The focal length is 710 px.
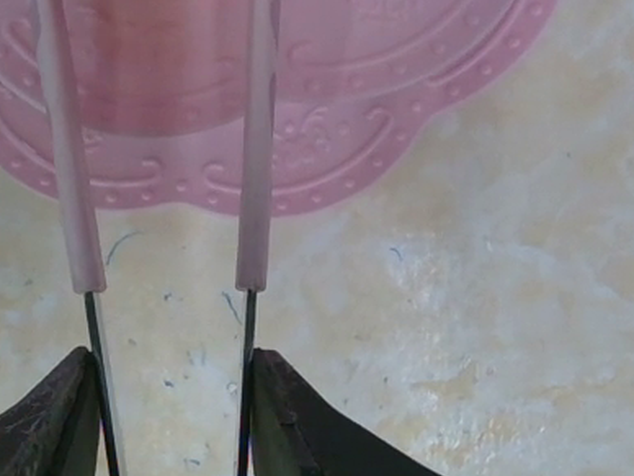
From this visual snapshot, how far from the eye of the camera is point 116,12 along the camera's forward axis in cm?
15.3

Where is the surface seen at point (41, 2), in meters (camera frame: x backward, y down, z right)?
(-0.144, -0.050, -0.058)

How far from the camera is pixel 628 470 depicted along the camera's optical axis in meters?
0.30

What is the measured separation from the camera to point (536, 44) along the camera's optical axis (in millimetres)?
283

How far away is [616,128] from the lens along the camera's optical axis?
11.33 inches

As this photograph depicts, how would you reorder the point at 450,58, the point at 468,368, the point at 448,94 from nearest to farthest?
the point at 450,58 < the point at 448,94 < the point at 468,368

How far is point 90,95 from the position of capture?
5.99 inches

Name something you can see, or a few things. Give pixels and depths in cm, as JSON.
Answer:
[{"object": "pink stand", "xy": [420, 13], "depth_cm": 16.7}]

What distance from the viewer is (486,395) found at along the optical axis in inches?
11.49

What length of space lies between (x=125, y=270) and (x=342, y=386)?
0.10 metres

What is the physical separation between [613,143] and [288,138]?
123 mm

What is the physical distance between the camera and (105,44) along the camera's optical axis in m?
0.15

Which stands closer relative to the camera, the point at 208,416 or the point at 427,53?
the point at 427,53

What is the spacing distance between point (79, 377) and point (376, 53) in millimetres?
98

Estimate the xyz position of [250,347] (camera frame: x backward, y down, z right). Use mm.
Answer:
(-281, 44, -27)

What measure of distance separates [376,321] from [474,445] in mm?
64

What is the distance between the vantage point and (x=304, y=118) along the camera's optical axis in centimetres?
26.8
